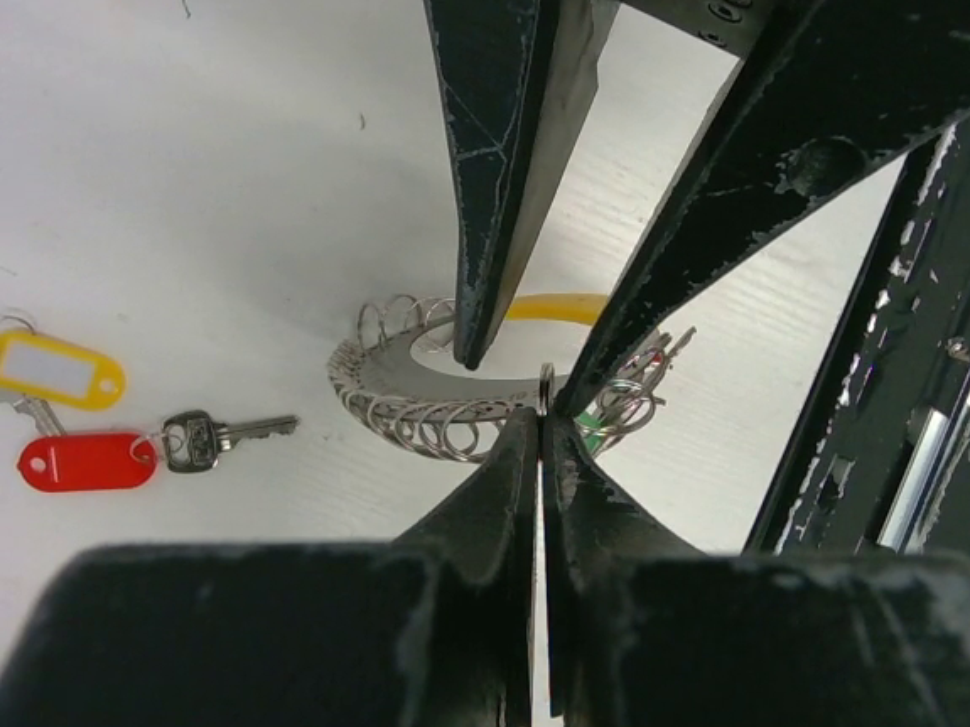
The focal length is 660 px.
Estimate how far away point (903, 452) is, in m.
0.311
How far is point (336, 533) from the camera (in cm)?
27.1
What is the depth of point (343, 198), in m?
0.265
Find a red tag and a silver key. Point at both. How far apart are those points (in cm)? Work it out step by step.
Red tag: pixel (98, 461), depth ≈ 25.1 cm
Silver key: pixel (199, 436), depth ≈ 25.8 cm
Difference across the image ≈ 3.7 cm
Depth difference = 25.8 − 25.1 = 0.7 cm
Straight-line distance = √(difference across the image² + depth difference²) = √(3.7² + 0.7²) = 3.8 cm
